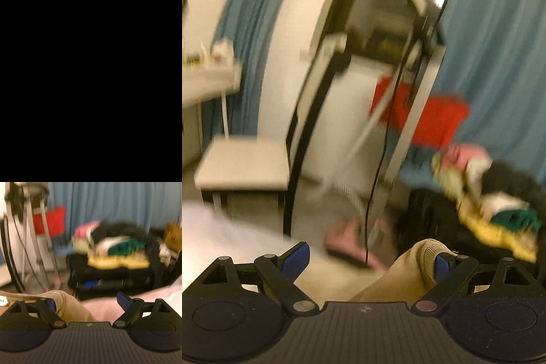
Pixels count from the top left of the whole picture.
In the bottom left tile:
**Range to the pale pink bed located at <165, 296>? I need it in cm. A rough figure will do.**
26 cm.

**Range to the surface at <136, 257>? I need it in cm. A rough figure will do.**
70 cm.

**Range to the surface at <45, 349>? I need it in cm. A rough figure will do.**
4 cm.

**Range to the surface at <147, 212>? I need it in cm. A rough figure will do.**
85 cm.

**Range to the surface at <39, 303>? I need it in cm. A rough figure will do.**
8 cm.

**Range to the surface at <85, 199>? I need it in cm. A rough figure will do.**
68 cm.

